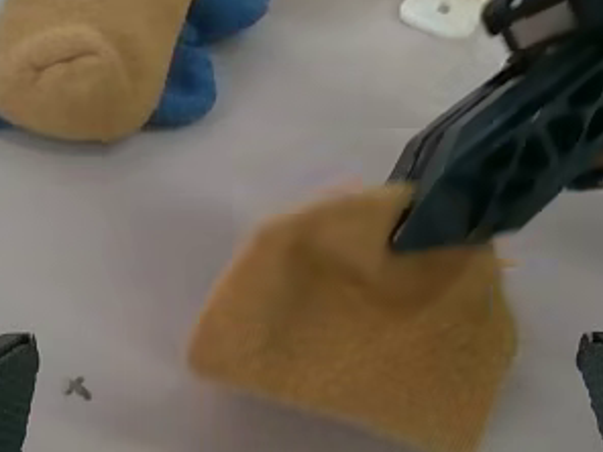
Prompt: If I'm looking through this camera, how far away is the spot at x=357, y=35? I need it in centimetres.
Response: 45.3 centimetres.

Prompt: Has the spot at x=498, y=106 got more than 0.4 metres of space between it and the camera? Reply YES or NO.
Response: NO.

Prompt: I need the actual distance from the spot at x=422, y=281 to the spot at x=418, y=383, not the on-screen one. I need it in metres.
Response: 0.027 metres.

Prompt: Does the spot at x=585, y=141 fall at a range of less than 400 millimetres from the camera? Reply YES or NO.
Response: YES.

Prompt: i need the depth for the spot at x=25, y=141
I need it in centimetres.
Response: 29.8 centimetres.

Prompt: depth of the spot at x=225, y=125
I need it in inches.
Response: 13.5 inches.

